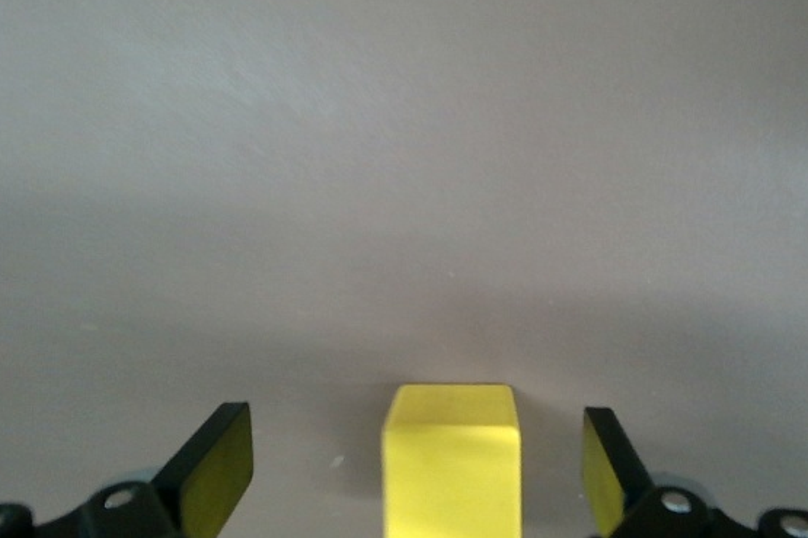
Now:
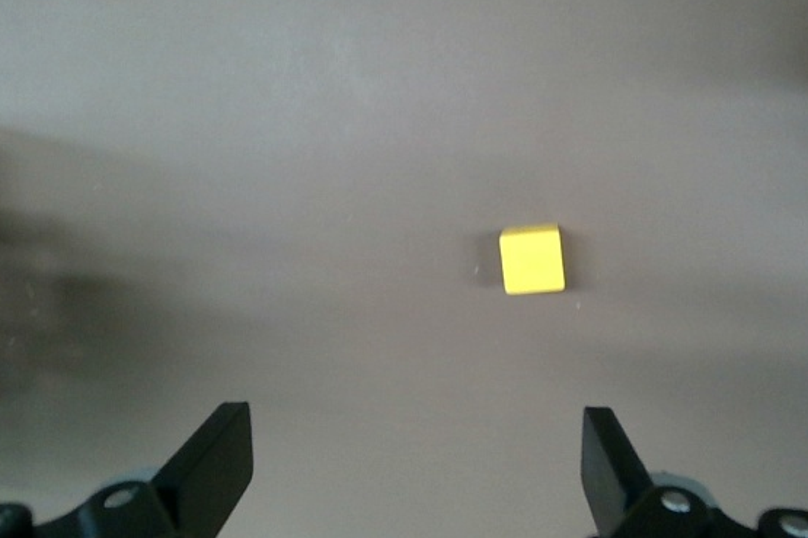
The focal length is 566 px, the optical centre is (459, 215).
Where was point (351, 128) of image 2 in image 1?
[113, 155]
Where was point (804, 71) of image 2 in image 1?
out of view
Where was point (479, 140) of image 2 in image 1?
[372, 208]
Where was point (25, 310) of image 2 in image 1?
out of view
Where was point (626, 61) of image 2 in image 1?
[677, 88]
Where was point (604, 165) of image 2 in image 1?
[616, 286]
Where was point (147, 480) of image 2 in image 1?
on the gripper
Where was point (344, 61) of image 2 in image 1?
[113, 17]
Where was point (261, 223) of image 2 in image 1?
out of view
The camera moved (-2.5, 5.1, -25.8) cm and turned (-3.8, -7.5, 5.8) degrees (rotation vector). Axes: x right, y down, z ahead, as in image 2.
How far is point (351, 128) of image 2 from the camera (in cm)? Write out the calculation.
In image 1: (113, 155)
Lens distortion: small
With the camera's turn undone = (113, 155) rotated by (3.8, 7.5, -5.8) degrees = (200, 152)
Parallax in x = 200 - 351 = -151 px
Pixels from centre = 200 - 459 = -259 px
Depth = (focal length * move right - pixels from centre * move ahead) / parallax = (566 * (-2.5) - (-259) * (-25.8)) / (-151) = (-1415 - 6682.2) / (-151) = -8097.2 / (-151) = 53.6 cm
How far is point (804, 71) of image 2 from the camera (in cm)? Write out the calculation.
In image 1: out of view, so can't triangulate
Depth by eye ~ 46.2 cm
